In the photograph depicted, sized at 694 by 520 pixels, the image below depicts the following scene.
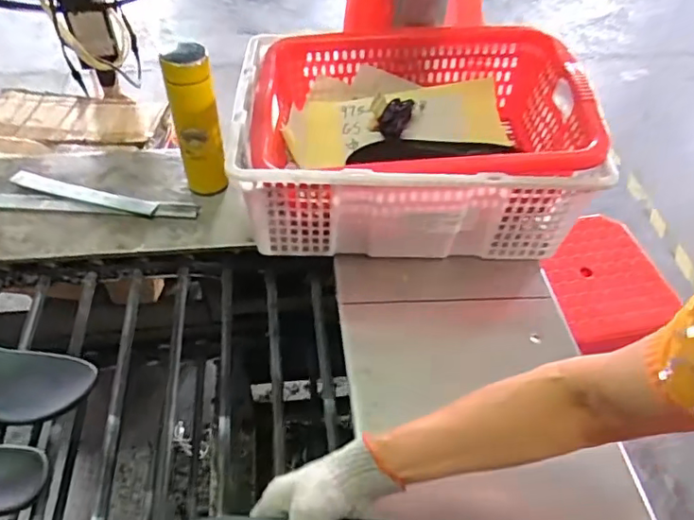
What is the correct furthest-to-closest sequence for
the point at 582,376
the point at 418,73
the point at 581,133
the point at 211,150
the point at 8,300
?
the point at 8,300
the point at 418,73
the point at 211,150
the point at 581,133
the point at 582,376

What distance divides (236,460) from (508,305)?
79.2 centimetres

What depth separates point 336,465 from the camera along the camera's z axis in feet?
1.60

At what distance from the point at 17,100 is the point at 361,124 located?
770 mm

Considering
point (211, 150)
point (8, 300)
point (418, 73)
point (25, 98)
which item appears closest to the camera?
point (211, 150)

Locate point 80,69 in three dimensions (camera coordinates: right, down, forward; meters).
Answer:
(-0.574, -0.411, 1.184)

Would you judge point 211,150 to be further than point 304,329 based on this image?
No

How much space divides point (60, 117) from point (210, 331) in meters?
0.55

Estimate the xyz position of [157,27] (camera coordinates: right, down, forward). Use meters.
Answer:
(-0.816, -0.999, 2.364)

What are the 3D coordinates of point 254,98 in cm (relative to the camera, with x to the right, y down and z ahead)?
(-13.3, -23.3, 79.5)

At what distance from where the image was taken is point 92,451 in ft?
4.30

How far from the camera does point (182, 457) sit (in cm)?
133.5

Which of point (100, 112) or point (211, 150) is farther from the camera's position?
point (100, 112)

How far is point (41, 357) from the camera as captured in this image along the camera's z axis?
27.21 inches

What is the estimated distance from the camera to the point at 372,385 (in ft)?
2.55

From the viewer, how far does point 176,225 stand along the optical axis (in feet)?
2.69

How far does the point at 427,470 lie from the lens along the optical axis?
48.5cm

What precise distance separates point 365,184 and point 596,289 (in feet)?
1.97

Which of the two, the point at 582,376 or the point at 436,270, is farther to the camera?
the point at 436,270

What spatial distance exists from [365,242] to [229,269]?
0.23 m

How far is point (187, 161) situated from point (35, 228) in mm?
242

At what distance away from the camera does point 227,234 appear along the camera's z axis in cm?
81.4

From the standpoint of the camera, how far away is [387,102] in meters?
0.86
